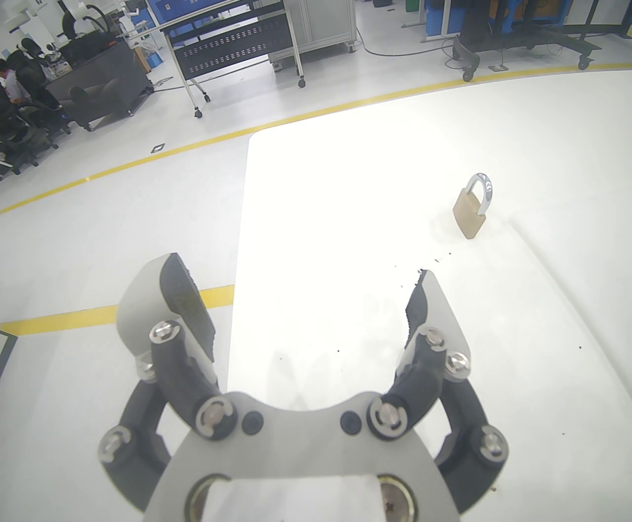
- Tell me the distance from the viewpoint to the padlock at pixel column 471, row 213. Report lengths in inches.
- 9.2 in
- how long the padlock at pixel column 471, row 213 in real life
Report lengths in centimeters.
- 6.1 cm
